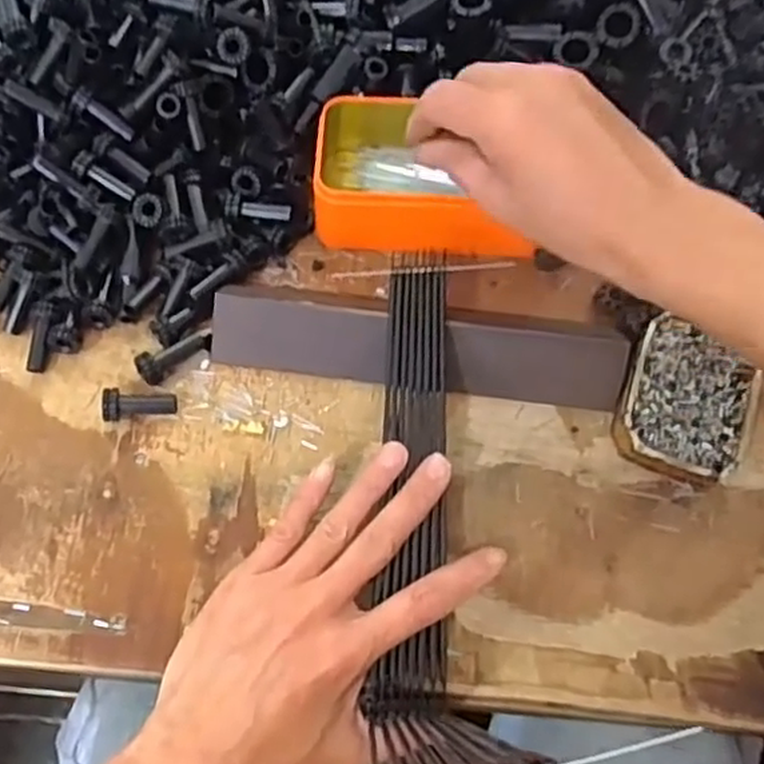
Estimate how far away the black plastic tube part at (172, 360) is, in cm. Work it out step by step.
Edge pixels: (137, 372), (211, 343)
Real span ~ 4.4 cm
Span in pixels = sqrt((211 - 137)**2 + (372 - 343)**2) = 79 px
Focal length ~ 780 px
Distance = focal length * real span / span in pixels = 780 * 4.4 / 79 = 43.4 cm
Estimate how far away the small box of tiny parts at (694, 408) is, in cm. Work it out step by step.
Edge pixels: (697, 329), (656, 472)
Real span ~ 7.8 cm
Span in pixels = sqrt((697 - 656)**2 + (472 - 329)**2) = 149 px
Distance = focal length * real span / span in pixels = 780 * 7.8 / 149 = 40.8 cm
